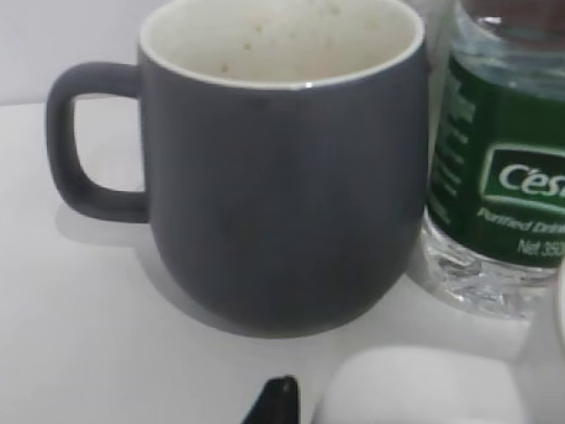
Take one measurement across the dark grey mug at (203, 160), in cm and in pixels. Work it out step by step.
Physical span ≈ 12.1 cm
Edge pixels: (48, 160), (427, 160)
Span in pixels = 427 - 48 = 379 px
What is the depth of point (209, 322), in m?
0.196
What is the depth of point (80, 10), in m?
0.293
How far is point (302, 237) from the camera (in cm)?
16.2
